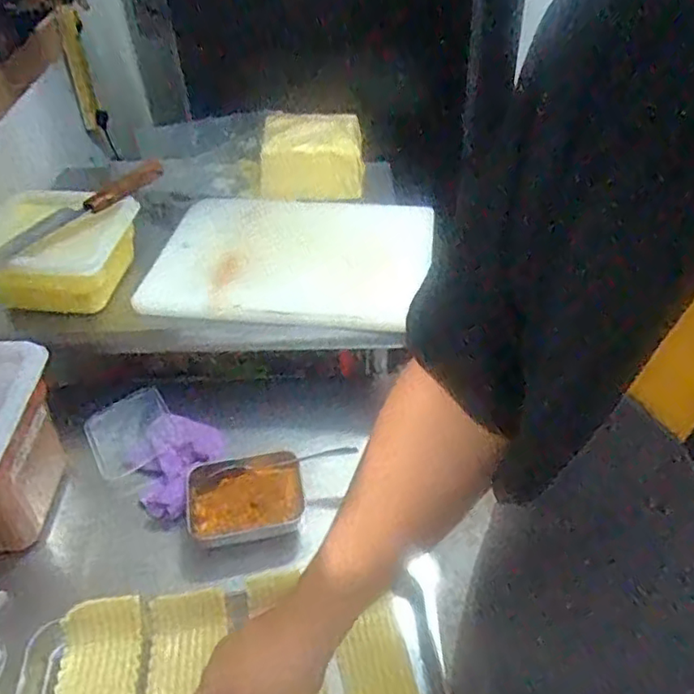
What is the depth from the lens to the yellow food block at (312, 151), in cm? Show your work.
Opposite edges: (260, 157), (363, 157)
True span across the view ≈ 18.5 cm
Span in pixels = 363 - 260 = 103 px
Focal length ≈ 630 px
Depth = focal length · true span / span in pixels = 630 · 18.5 / 103 = 113.2 cm
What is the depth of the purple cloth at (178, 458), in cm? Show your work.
Opposite edges: (209, 424), (151, 518)
True span across the view ≈ 14.0 cm
Span in pixels = √((209 - 151)² + (518 - 424)²) = 110 px
Depth = focal length · true span / span in pixels = 630 · 14.0 / 110 = 80.2 cm
